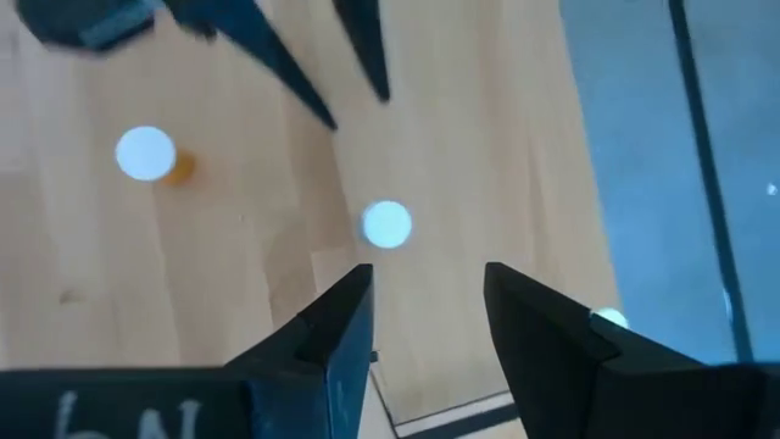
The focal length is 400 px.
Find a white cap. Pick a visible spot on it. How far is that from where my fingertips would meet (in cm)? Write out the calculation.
Where the fingertips would meet: pixel (425, 286), depth ≈ 10.9 cm
White cap: pixel (144, 145), depth ≈ 33.0 cm
Forward = object depth − fingertip depth = 33.0 − 10.9 = 22.1 cm
Right of the fingertips ≈ -21.4 cm
Down from the fingertips ≈ -8.0 cm
Straight-line distance = √(forward² + right² + down²) = √(22.1² + (-21.4)² + (-8.0)²) = 31.8 cm
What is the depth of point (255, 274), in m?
0.403
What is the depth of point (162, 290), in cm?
38.7
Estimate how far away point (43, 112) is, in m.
0.374
